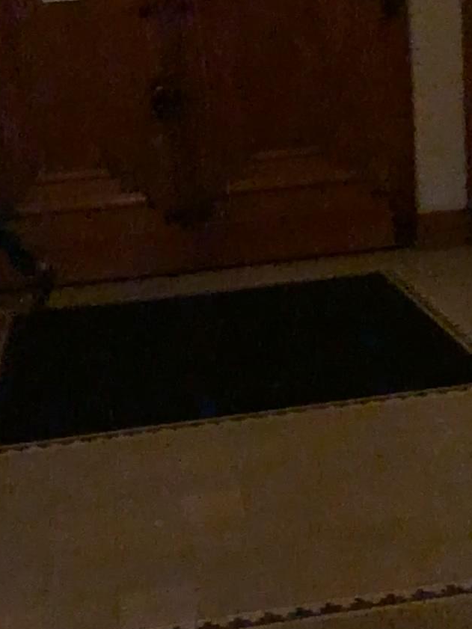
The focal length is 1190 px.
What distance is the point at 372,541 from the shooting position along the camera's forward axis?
10.8 feet

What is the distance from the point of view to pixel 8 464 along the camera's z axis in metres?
4.16

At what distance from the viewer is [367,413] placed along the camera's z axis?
14.1 ft

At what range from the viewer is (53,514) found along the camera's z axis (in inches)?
146

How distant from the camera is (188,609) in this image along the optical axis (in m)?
3.05
